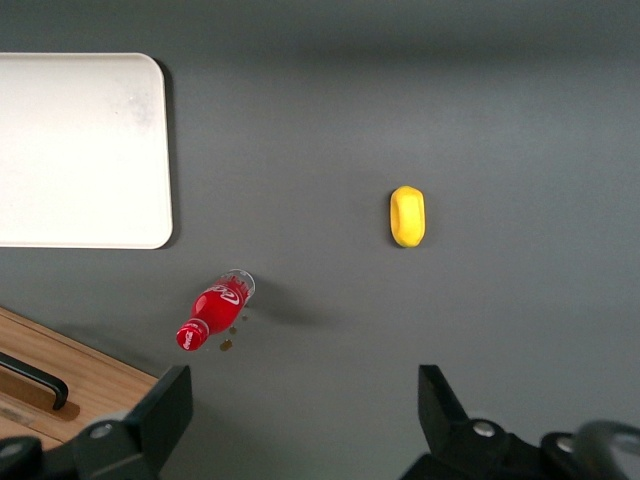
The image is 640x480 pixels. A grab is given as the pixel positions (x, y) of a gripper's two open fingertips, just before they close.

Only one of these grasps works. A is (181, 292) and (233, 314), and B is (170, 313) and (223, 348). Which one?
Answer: B

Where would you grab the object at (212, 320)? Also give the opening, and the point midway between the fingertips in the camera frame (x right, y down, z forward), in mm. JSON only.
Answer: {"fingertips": [[179, 317], [220, 336]], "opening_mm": 50, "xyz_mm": [-136, 95, 419]}

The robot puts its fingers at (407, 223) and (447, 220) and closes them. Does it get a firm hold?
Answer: No

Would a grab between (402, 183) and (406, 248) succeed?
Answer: Yes

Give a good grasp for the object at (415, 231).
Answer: [[383, 218], [428, 215]]

